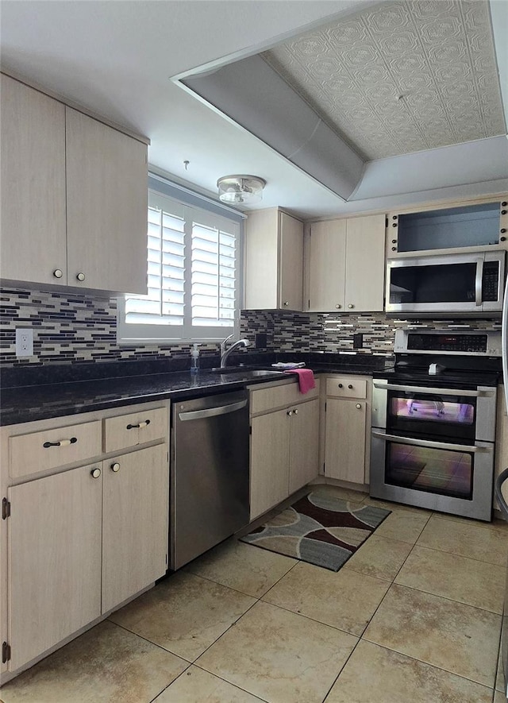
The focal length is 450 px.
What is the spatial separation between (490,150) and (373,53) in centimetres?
110

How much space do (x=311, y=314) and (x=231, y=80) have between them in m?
2.44

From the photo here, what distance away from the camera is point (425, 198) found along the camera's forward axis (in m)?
3.20

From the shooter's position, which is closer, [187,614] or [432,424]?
[187,614]

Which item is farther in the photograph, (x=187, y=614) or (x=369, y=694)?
(x=187, y=614)

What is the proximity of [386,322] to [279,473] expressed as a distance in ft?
5.26

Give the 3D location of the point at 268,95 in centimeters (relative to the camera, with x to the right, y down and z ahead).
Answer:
(6, -111, 197)

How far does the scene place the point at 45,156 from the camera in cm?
180

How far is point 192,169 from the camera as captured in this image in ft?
8.83

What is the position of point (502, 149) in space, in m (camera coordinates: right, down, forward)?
(1.35, -1.10, 2.46)

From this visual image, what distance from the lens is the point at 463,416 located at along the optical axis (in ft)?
9.50

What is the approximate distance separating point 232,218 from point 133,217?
1.42m

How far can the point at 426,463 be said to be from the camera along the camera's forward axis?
3016mm

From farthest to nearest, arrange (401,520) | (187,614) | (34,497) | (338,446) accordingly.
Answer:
1. (338,446)
2. (401,520)
3. (187,614)
4. (34,497)

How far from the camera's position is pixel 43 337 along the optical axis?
7.15ft

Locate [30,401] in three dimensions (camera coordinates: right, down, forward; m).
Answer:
(-0.84, 0.19, 1.69)

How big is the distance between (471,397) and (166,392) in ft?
6.48

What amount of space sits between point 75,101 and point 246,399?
1.61 m

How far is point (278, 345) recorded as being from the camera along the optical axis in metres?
4.13

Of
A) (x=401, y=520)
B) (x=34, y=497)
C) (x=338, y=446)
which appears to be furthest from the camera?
(x=338, y=446)

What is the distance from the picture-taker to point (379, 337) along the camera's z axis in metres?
3.73

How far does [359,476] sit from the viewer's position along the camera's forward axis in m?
3.30

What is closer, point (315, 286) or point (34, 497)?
point (34, 497)
